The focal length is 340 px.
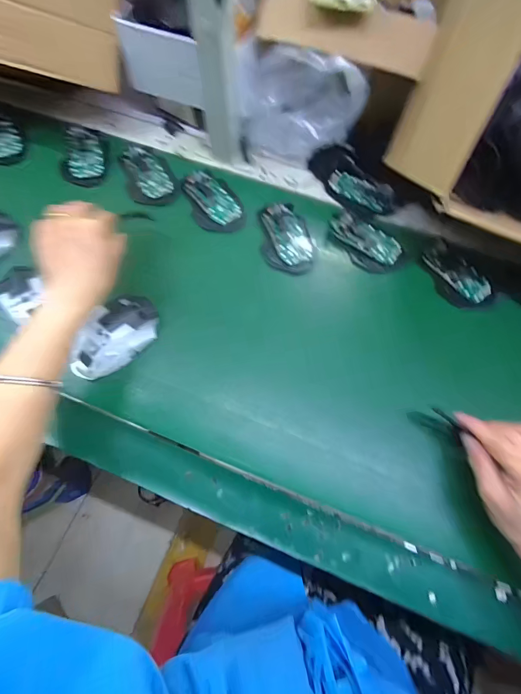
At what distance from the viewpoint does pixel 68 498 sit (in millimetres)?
954

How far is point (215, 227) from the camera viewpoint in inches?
19.35

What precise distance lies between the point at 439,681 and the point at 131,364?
1.977 ft

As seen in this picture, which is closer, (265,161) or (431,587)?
(431,587)

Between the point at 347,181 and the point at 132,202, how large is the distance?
0.322 m

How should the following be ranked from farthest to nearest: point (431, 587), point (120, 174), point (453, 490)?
point (120, 174), point (453, 490), point (431, 587)

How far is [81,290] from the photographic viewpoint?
1.153ft

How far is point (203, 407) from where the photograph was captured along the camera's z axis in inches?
18.21

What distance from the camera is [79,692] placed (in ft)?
0.533

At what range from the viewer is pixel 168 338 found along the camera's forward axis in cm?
44.7

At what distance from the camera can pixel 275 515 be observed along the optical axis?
0.354 metres

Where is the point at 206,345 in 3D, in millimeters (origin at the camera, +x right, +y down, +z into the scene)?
(-74, -2, 467)

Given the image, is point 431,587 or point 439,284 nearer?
point 431,587

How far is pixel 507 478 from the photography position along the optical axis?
12.23 inches

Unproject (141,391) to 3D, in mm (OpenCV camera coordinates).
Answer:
(-148, 56, 426)

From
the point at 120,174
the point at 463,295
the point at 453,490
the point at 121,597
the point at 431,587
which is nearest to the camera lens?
the point at 431,587

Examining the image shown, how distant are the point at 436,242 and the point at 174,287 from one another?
1.166ft

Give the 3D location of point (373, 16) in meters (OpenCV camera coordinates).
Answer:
(0.138, -0.404, 0.418)

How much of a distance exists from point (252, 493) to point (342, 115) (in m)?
0.498

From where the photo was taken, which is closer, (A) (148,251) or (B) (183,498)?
(B) (183,498)

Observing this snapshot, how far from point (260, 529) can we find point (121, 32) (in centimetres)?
64.7

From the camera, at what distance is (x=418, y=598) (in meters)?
0.329

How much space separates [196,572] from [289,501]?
704mm
